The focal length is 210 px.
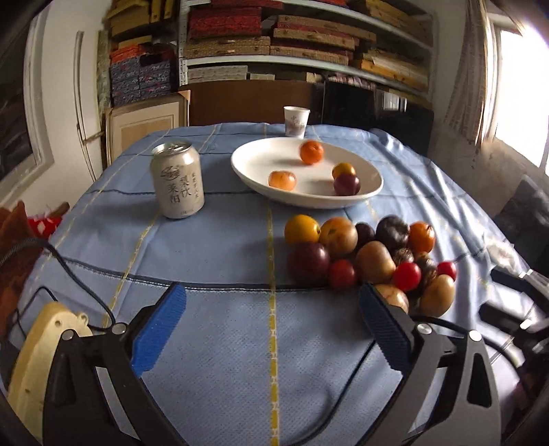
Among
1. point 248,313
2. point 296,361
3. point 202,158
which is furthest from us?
point 202,158

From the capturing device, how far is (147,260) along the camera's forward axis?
0.20 metres

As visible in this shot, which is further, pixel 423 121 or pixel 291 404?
pixel 423 121

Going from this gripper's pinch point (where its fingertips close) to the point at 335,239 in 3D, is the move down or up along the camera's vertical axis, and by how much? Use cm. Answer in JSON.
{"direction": "up", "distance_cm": 2.2}

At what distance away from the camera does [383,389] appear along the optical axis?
10.6 cm

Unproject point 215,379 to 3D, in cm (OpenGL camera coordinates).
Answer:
(-4.1, -11.0, -11.9)

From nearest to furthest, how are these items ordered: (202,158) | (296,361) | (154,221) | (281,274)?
(296,361)
(281,274)
(154,221)
(202,158)

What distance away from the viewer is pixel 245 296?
181 millimetres

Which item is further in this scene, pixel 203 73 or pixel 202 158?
pixel 203 73

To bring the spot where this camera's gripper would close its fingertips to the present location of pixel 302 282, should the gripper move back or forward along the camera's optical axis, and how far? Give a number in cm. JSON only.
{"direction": "forward", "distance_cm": 5.8}

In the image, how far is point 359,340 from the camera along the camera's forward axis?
5.82 inches

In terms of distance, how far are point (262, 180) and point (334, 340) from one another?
0.26 meters

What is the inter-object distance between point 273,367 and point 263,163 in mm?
334

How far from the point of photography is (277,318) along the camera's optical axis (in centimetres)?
16.6

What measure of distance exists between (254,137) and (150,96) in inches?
47.22

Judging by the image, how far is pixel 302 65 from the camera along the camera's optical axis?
1094 millimetres

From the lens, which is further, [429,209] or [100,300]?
[429,209]

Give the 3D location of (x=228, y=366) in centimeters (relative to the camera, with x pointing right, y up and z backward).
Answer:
(-3.2, -10.4, -12.9)

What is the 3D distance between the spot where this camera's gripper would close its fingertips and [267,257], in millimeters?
89

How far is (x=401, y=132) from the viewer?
1248 millimetres

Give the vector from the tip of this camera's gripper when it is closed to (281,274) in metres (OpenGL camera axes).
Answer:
(0.010, -0.012, -0.073)

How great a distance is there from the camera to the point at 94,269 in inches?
7.13

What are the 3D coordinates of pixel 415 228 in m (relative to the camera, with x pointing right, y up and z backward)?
(0.182, -0.003, -0.223)

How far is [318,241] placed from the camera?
0.21 meters

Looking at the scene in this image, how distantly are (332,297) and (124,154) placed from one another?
56.6 centimetres

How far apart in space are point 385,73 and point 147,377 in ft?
5.75

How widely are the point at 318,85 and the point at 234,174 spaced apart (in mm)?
1188
